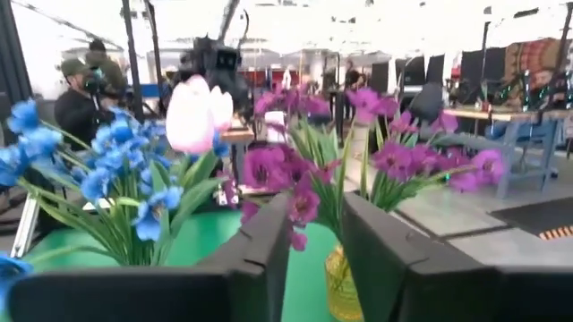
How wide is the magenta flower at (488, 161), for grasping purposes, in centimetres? Approximately 2.5 cm
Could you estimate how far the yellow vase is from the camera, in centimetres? Approximately 39.1 cm
